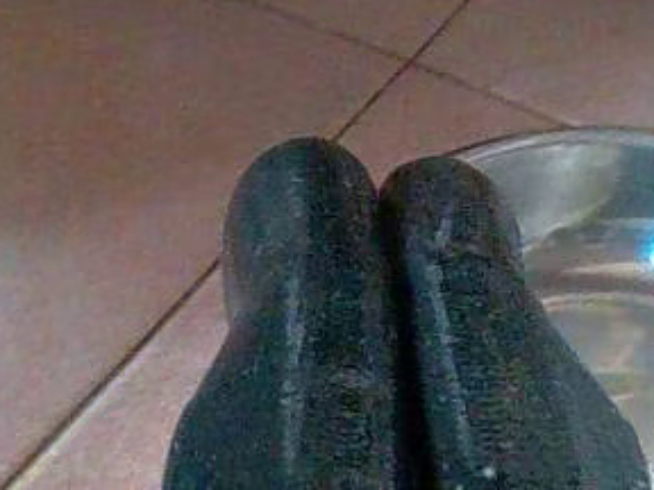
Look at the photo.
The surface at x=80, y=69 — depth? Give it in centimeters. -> Maybe 25.6cm.
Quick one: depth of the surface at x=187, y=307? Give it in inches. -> About 7.9in from the camera.
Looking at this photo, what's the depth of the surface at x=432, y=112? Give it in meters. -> Roughly 0.257m.
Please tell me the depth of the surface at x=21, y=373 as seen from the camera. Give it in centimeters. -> 18.5cm.
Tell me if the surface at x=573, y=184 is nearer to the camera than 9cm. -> no
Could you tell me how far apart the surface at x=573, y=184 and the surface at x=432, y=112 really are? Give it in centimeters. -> It's about 6.0cm.
